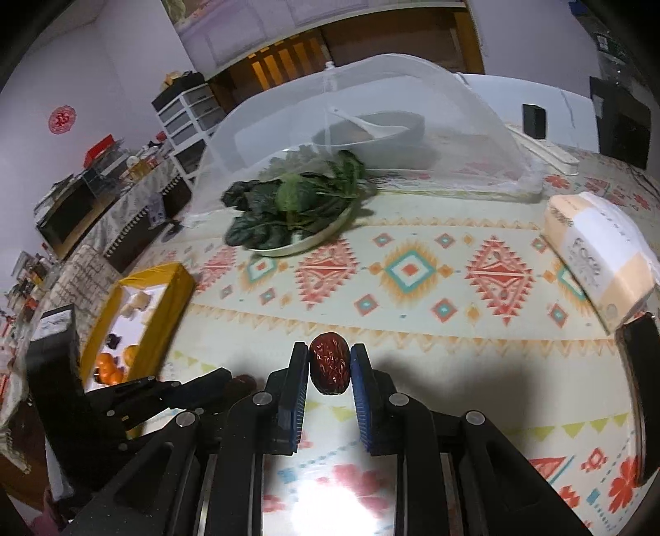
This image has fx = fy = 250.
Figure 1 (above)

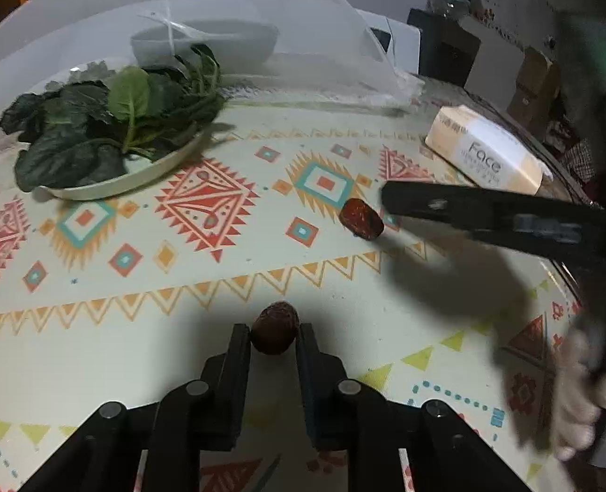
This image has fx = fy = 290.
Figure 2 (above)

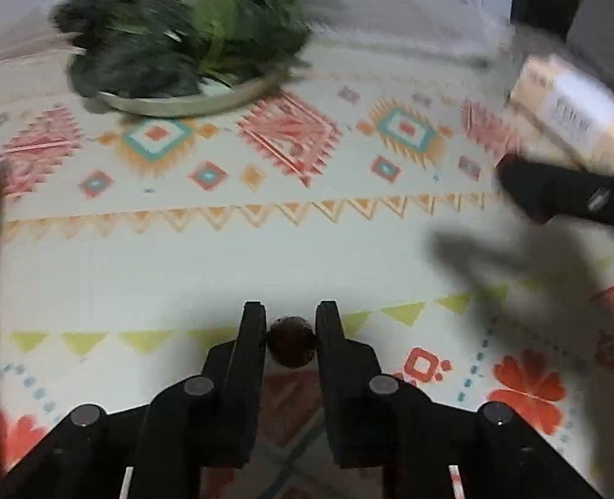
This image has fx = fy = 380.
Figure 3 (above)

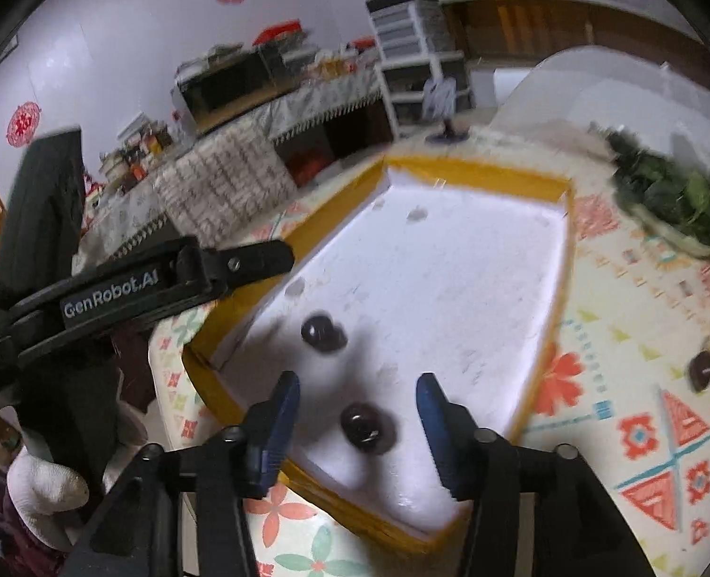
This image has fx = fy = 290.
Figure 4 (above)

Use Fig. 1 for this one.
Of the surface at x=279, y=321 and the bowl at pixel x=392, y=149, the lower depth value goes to the surface at x=279, y=321.
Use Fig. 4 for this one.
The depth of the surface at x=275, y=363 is 210 millimetres.
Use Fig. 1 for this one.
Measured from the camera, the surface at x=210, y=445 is 60 millimetres away.
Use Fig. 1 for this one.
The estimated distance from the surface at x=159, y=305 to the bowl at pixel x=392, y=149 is 361 millimetres.
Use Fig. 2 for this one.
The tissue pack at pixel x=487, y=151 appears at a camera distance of 241 millimetres.
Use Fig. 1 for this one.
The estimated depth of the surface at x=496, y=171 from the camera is 238 millimetres.
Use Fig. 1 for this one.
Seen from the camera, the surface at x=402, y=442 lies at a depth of 63 millimetres.
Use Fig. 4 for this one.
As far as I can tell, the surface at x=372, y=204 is 335 millimetres from the camera.
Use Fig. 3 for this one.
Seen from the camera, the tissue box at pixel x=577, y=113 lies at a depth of 267 millimetres.
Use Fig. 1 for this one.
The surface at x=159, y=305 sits 271 millimetres from the camera.
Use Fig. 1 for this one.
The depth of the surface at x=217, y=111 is 1168 millimetres.
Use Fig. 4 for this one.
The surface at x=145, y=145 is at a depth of 924 millimetres.
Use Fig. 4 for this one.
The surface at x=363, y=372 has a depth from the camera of 183 millimetres.
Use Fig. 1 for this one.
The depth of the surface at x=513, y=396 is 129 millimetres.
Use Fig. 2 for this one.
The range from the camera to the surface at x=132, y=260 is 147 millimetres.
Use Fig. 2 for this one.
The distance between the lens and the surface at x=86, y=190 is 152 millimetres.
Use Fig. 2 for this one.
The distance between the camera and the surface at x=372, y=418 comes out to 61 millimetres.
